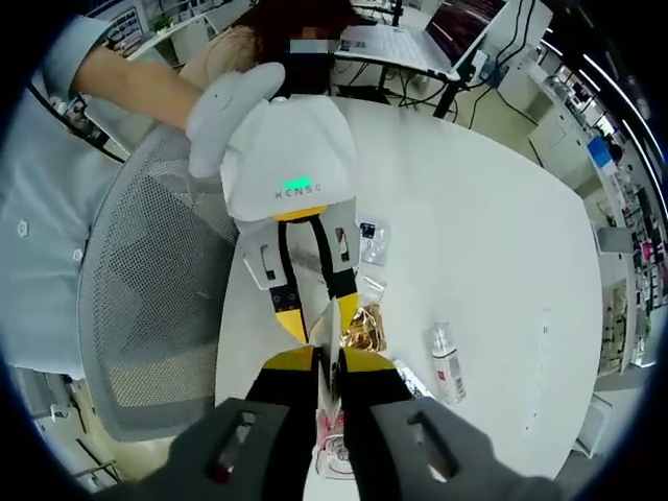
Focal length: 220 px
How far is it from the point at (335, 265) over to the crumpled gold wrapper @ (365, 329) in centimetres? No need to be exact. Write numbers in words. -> twelve centimetres
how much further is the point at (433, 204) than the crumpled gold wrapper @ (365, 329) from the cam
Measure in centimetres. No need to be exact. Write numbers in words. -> nine centimetres
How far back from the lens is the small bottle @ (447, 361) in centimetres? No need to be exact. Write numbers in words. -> twenty-three centimetres
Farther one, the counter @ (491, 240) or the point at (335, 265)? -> the counter @ (491, 240)
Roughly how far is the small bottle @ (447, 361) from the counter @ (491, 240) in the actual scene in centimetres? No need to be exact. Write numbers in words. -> twenty-three centimetres
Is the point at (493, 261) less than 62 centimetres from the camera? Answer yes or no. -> yes
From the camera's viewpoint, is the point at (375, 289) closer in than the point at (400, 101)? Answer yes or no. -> yes
